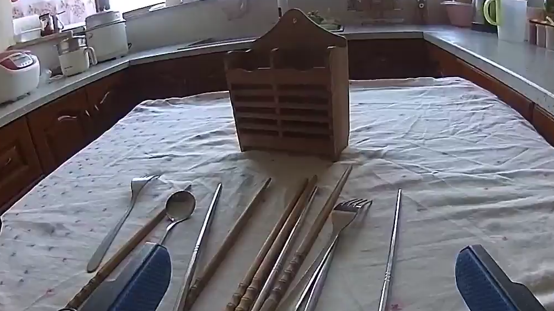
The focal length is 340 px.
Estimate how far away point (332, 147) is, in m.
0.417
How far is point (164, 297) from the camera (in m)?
0.226
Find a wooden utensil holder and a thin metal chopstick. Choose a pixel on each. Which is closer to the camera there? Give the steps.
Wooden utensil holder: pixel (288, 85), depth ≈ 40.4 cm
Thin metal chopstick: pixel (392, 250), depth ≈ 26.2 cm
Compare the depths: 26.2 < 40.4
Closer: thin metal chopstick
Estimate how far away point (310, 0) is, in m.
1.829
